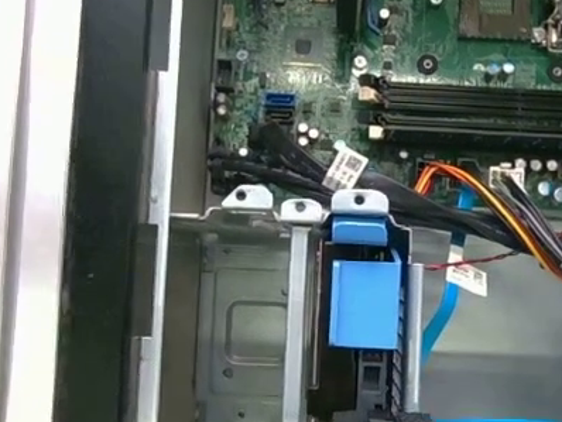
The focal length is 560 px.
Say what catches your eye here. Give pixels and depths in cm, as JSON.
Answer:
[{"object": "drive cage", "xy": [240, 343], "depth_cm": 32.4}]

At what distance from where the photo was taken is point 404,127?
28.8cm

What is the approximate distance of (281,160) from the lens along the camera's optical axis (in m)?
0.264

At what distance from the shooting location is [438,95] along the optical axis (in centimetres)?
30.4

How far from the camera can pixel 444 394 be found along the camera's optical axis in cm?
31.7

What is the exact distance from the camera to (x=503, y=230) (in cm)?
25.6

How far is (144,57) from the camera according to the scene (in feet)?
0.537

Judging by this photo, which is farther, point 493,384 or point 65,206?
point 493,384

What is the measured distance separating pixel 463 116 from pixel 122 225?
21.0 centimetres

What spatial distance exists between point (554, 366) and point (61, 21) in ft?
1.176

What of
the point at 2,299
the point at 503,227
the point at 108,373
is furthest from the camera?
the point at 2,299

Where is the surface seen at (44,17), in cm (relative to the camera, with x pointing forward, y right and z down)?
(35.3, -14.0, -11.6)

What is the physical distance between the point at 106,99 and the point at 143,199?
0.097 feet

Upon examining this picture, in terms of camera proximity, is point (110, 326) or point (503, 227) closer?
point (110, 326)

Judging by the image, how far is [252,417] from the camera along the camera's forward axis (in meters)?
0.318

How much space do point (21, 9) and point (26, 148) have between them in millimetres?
85

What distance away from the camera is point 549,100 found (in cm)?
29.9

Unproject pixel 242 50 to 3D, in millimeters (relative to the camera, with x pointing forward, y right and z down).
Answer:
(321, -21, -90)
